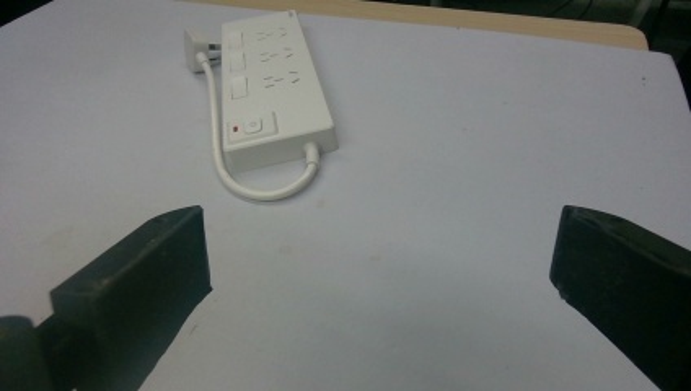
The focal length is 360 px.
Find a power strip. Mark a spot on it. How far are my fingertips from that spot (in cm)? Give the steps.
Where the fingertips would meet: at (372, 215), depth ≈ 11.2 cm
Power strip: at (277, 116), depth ≈ 28.1 cm
Forward = object depth - fingertip depth = 28.1 - 11.2 = 16.9 cm
Right of the fingertips ≈ -6.2 cm
Down from the fingertips ≈ -6.9 cm
Total distance = √(forward² + right² + down²) = √(16.9² + (-6.2)² + (-6.9)²) = 19.3 cm
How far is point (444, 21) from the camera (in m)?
0.430
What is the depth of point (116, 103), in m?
0.355
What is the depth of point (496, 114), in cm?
29.9
